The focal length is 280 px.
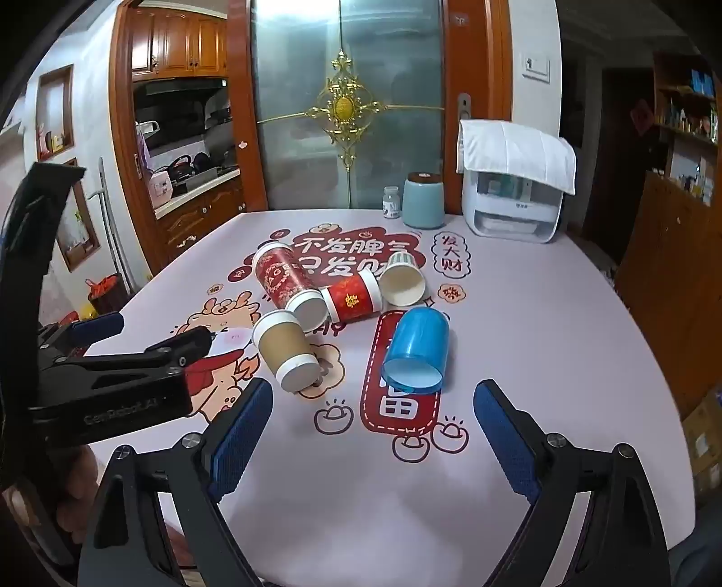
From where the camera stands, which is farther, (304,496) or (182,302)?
(182,302)

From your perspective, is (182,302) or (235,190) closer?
(182,302)

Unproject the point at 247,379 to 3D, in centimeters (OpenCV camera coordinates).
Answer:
(-17.0, 9.4, 33.9)

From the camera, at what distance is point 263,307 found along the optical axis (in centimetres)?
45.6

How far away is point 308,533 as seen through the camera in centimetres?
19.2

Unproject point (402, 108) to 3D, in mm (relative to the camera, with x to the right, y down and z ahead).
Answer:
(85, -587, 650)

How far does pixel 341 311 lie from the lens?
1.287 ft

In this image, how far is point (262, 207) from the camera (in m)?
0.89

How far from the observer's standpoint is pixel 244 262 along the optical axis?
59.6 cm

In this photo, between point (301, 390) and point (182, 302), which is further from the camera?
point (182, 302)

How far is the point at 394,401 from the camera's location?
0.31m

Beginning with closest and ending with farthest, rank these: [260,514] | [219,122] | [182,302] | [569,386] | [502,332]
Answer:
1. [260,514]
2. [569,386]
3. [502,332]
4. [182,302]
5. [219,122]

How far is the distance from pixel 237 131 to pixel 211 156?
5.769 feet

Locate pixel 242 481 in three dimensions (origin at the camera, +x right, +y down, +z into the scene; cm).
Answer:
(-14.0, 18.3, 22.9)

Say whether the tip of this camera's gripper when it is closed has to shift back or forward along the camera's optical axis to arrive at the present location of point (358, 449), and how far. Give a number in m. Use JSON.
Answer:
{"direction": "forward", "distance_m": 0.136}

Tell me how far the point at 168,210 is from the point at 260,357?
4.778 feet

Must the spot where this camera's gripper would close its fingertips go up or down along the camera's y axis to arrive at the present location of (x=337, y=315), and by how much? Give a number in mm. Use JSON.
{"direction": "up", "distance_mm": 28}

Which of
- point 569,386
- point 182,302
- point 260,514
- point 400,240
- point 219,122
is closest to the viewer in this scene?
point 260,514

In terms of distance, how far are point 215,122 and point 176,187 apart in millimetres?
972

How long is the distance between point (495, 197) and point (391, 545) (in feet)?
2.22

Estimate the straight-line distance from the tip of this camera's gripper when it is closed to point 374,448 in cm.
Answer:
17.5

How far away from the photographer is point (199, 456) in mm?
60

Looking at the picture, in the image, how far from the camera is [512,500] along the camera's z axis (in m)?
0.20

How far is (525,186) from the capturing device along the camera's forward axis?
0.56 metres

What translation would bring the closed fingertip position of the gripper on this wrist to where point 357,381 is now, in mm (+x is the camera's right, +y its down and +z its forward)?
(-22, 52, 207)

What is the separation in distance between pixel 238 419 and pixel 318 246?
1.936 feet

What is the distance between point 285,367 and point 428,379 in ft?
0.52
